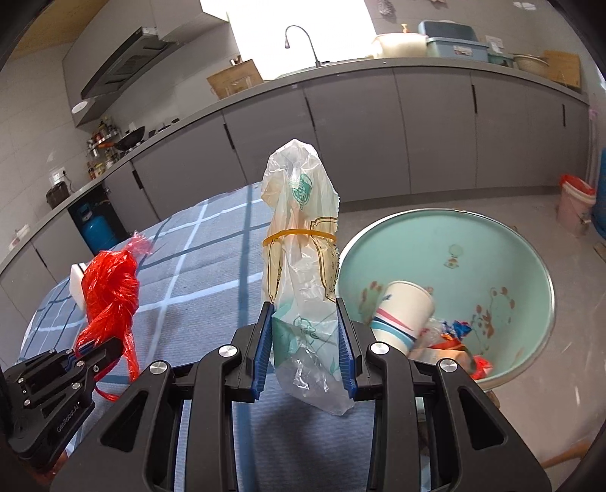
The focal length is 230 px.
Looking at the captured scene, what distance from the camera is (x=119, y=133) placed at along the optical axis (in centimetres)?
163.8

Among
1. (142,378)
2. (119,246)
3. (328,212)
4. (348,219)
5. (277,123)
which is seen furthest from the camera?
(348,219)

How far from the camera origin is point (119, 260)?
0.526 feet

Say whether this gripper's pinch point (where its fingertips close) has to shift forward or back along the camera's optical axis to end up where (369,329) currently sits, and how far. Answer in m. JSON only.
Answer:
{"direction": "back", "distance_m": 0.038}

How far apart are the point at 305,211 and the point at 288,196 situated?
14 millimetres

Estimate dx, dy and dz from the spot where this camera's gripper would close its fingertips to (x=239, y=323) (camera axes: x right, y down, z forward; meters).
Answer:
(-0.054, 0.029, 0.062)

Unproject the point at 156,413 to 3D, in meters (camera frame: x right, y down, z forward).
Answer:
(-0.040, 0.046, 0.043)

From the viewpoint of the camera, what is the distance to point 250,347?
3.26 inches

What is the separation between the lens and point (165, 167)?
124.2 cm

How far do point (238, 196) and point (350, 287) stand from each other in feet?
1.044

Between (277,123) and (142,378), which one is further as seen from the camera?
(277,123)

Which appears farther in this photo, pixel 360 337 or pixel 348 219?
pixel 348 219

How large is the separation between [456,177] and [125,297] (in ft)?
4.437

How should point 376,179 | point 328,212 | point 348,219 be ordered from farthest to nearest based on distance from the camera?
point 348,219, point 376,179, point 328,212

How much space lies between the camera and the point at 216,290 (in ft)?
0.776

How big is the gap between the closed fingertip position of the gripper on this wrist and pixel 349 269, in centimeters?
10.7

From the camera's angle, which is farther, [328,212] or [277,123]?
[277,123]

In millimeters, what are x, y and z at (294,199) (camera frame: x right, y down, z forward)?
(-3, -28, 132)

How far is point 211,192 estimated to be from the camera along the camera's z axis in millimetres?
1307

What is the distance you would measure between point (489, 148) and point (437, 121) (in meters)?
0.349

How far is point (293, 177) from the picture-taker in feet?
0.457

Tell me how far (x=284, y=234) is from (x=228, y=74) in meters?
1.648

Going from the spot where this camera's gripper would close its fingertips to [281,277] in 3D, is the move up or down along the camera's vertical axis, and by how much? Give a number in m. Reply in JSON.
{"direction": "up", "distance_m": 0.022}

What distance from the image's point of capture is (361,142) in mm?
1006

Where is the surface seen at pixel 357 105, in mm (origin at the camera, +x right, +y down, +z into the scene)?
(262, -650, 896)

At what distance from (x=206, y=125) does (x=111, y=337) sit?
1.224m

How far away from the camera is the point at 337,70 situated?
796 mm
